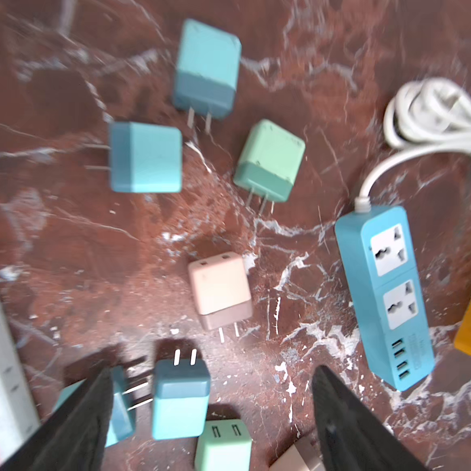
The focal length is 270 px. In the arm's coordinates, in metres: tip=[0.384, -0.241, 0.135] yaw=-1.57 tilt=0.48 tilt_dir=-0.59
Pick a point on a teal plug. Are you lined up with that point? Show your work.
Teal plug: pixel (181, 399)
Going straight down, the gripper lands at: (168, 282)
Offset right in the image: about 0.005 m
Offset up in the image: about -0.075 m
Image right, in the arm's axes = (cos(yaw), sin(yaw)) = (cos(-1.57), sin(-1.57)) = (0.001, -1.000)
Image up, in the arm's axes = (-sin(yaw), cos(yaw)) = (1.000, 0.001)
Move = offset right * image right + offset up * image up = 0.005 * (0.001, -1.000) + (-0.075) * (1.000, 0.001) = (-0.075, -0.005) m
New position = tip + move = (0.384, -0.241) + (-0.075, -0.005) = (0.309, -0.246) m
Distance to move = sqrt((-0.075)^2 + (-0.005)^2) = 0.075 m
Lined up (within 0.02 m)? 0.075 >= 0.02, so no
